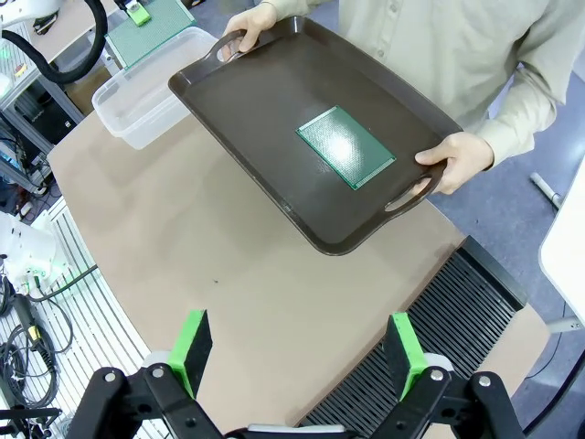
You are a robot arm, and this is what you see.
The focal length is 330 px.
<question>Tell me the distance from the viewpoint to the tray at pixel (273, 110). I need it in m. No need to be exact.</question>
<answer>0.49m</answer>
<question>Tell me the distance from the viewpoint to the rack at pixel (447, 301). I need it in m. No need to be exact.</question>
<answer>0.54m</answer>
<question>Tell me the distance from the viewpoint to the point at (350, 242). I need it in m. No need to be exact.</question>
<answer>0.39m</answer>
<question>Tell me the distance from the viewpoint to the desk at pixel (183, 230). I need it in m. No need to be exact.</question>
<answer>0.63m</answer>
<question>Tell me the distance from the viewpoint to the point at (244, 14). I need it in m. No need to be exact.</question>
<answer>0.48m</answer>
